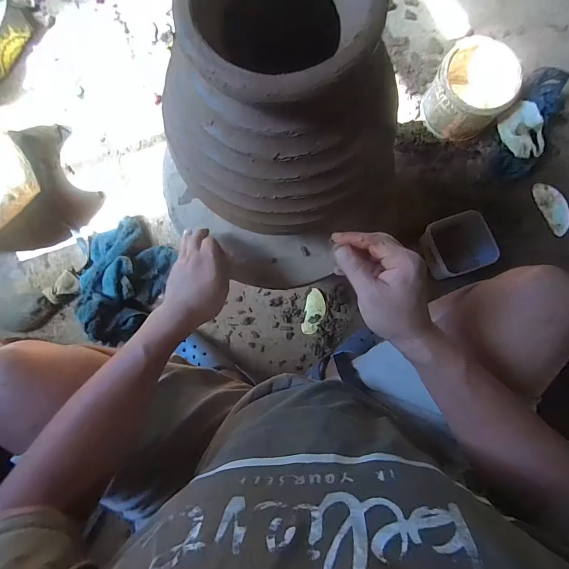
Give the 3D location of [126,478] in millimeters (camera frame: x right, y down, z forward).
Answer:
(-198, 244, 427)

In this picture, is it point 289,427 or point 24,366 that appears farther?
point 24,366

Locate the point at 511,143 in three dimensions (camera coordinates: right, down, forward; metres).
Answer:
(0.519, -0.322, 0.779)

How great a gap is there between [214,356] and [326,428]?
1.514 feet

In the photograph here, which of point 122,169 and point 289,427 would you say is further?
point 122,169

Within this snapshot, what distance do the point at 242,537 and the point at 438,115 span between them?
0.916 m

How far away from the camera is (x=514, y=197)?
850 mm

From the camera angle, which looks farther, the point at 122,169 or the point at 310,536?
the point at 122,169

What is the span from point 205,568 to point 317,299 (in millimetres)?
656

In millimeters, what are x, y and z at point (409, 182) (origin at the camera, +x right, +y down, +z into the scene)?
(318, -260, 866)

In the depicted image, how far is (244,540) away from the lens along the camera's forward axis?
0.697 ft

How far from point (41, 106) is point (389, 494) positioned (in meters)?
1.124

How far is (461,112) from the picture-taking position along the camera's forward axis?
774 millimetres

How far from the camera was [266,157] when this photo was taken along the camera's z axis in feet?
1.092

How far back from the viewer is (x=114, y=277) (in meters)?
0.769

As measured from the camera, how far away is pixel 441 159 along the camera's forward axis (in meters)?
0.851

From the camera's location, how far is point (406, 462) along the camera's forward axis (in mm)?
297

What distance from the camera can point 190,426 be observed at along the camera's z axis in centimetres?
48.6

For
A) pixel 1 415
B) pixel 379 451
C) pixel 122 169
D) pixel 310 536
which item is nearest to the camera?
pixel 310 536

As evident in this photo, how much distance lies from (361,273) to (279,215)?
0.121 metres

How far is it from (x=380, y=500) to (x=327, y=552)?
58 millimetres

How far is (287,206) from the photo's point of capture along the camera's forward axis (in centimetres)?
37.9

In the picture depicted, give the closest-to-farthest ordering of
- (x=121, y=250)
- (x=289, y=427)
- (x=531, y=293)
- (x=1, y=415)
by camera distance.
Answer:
1. (x=289, y=427)
2. (x=1, y=415)
3. (x=531, y=293)
4. (x=121, y=250)
